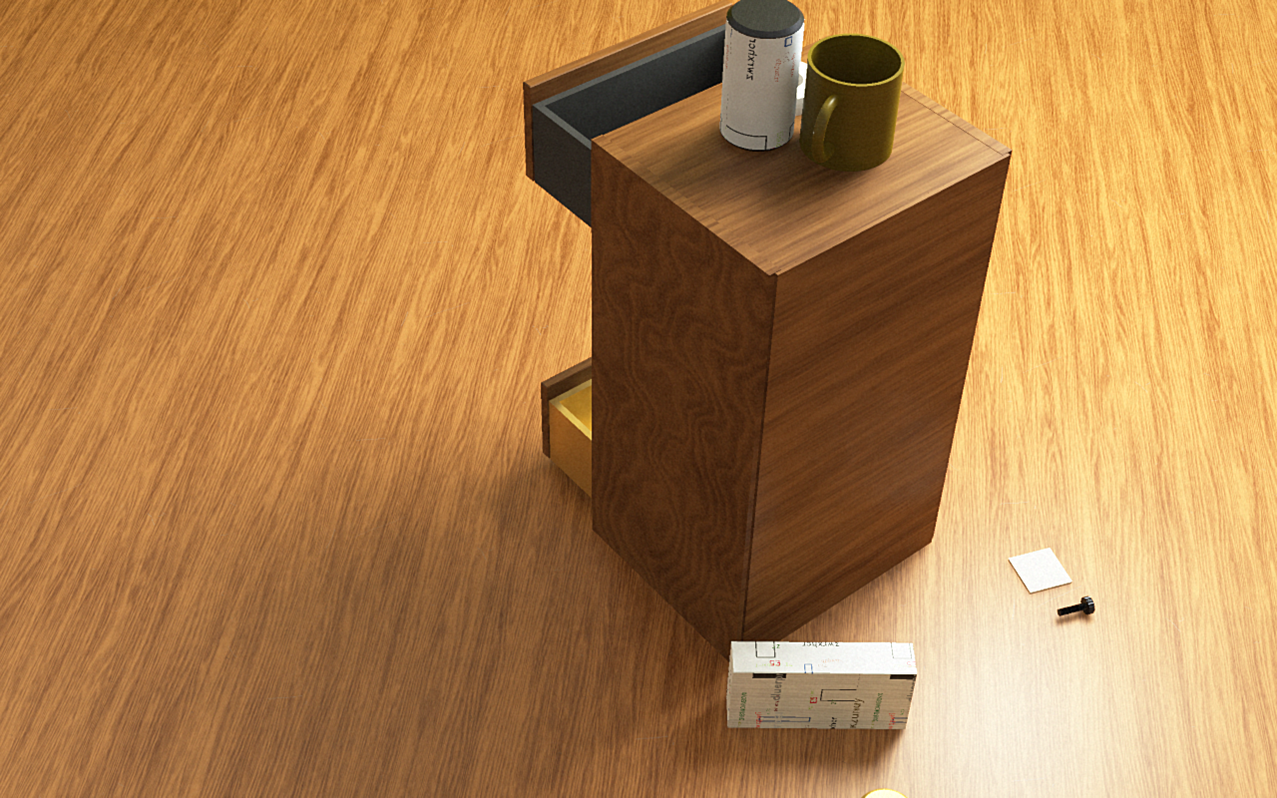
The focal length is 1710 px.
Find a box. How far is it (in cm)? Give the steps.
Location: (820, 685)
Edge pixels: (727, 684), (914, 686)
Span in pixels = sqrt((914 - 727)^2 + (686 - 684)^2) = 187 px
True span ≈ 17.9 cm
Depth = focal length * true span / span in pixels = 1710 * 17.9 / 187 = 163.7 cm
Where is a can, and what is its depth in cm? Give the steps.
Location: (760, 73)
Edge pixels: (723, 73), (798, 77)
Span in pixels = sqrt((798 - 723)^2 + (77 - 73)^2) = 75 px
True span ≈ 6.4 cm
Depth = focal length * true span / span in pixels = 1710 * 6.4 / 75 = 145.9 cm
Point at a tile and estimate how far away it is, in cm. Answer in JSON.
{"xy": [1040, 571], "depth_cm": 184.0}
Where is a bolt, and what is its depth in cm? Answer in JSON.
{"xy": [1083, 605], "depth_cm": 179.5}
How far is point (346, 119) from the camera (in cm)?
243.5
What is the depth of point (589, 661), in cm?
174.6
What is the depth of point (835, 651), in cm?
164.8
